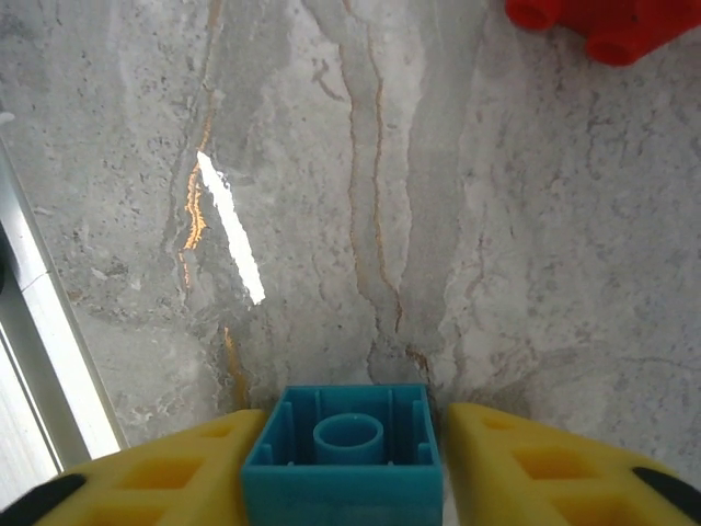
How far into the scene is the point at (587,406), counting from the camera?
about 92 millimeters
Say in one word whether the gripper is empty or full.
Full
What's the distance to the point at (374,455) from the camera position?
about 77 millimeters
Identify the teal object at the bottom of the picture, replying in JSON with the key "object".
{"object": "toy building brick"}
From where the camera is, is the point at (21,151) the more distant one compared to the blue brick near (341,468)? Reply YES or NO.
YES
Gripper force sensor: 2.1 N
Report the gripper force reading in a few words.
2.1 N
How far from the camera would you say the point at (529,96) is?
about 85 millimeters
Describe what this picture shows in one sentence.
A gripper with yellow fingers holds a teal toy brick above a grey marbled surface, with part of a red plastic object at the top right.
